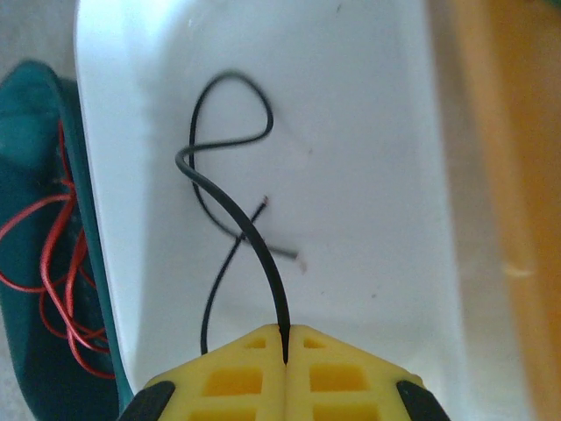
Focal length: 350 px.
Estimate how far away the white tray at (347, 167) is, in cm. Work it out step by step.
Physical span ≈ 16.4 cm
Edge pixels: (100, 230), (447, 190)
Apparent span = sqrt((447 - 100)^2 + (230 - 190)^2) = 349 px
Distance = focal length * physical span / apparent span = 350 * 16.4 / 349 = 16.4 cm
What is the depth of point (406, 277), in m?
0.15
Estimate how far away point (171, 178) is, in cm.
20.7
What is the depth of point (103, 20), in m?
0.17
